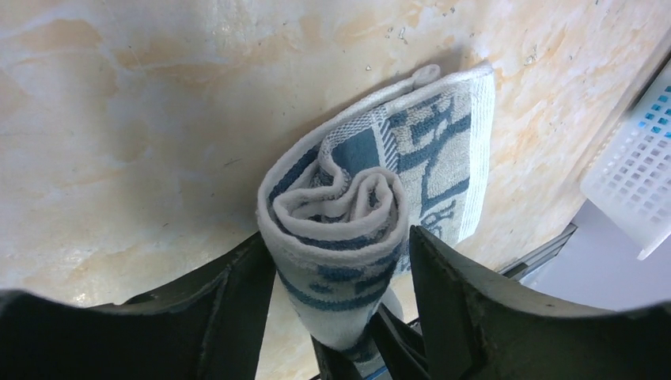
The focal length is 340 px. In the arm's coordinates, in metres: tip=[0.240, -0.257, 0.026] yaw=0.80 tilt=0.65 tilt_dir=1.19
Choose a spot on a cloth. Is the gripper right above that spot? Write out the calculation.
Cloth: at (385, 170)
Going straight down, the gripper lands at: (341, 234)
Offset right in the image: about 0.015 m
Offset up in the image: about 0.032 m
Image right, in the arm's axes = (cos(yaw), sin(yaw)) = (cos(0.80), sin(0.80)) = (0.697, 0.717)
Image up, in the arm's axes = (-sin(yaw), cos(yaw)) = (-0.717, 0.697)
Move = offset right * image right + offset up * image up = 0.015 * (0.697, 0.717) + 0.032 * (-0.717, 0.697) = (-0.012, 0.033) m
Target = tip + move = (0.240, -0.257) + (-0.012, 0.033) = (0.228, -0.224) m
Length of the move = sqrt((-0.012)^2 + 0.033^2) = 0.035 m
Lined up (within 0.02 m)? 0.035 >= 0.02, so no
